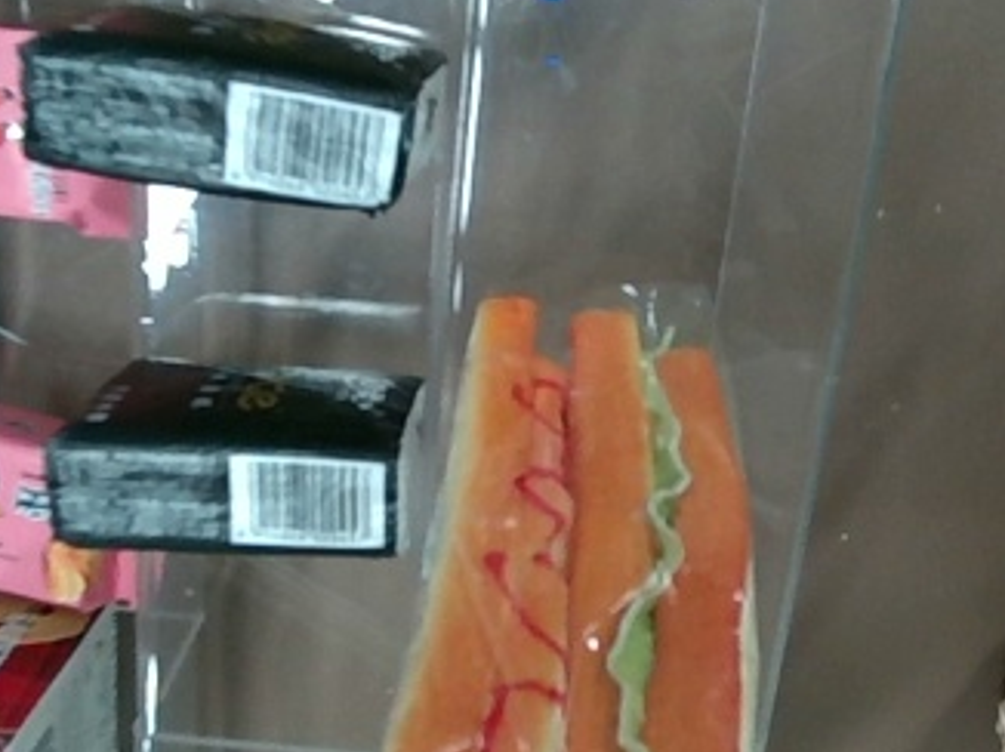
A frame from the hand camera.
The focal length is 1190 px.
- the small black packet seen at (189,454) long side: 72 millimetres
